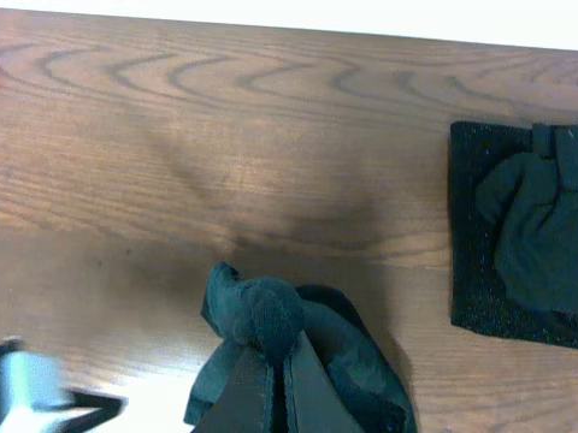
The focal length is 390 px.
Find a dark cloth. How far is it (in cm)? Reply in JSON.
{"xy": [560, 187], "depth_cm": 41.9}
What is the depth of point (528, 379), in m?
0.451
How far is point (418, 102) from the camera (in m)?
0.555
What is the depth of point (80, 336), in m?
0.474
